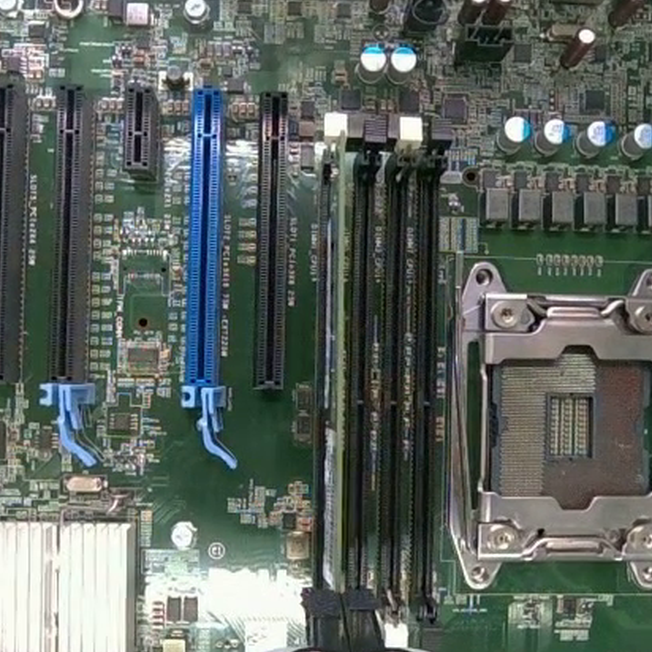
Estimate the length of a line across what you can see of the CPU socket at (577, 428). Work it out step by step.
True span ≈ 8.3 cm
Endpoints: (577, 296), (577, 559)
Span in pixels = 559 - 296 = 263 px
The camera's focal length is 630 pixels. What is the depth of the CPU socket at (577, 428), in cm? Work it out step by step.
Distance from the camera = focal length · true span / span in pixels = 630 · 8.3 / 263 = 19.9 cm
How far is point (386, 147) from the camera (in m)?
0.193
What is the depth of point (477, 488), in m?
0.197
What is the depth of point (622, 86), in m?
0.203
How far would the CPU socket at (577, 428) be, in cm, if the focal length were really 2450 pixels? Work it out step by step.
Distance from the camera = focal length · true span / span in pixels = 2450 · 8.3 / 263 = 77.3 cm
